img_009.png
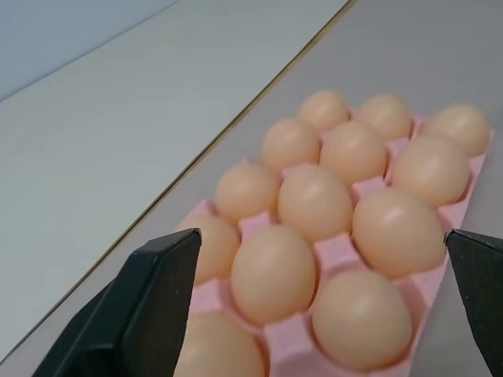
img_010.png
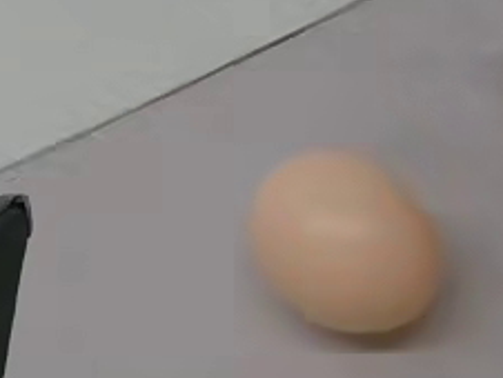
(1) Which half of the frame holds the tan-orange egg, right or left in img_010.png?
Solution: Right.
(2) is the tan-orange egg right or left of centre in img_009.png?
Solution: Right.
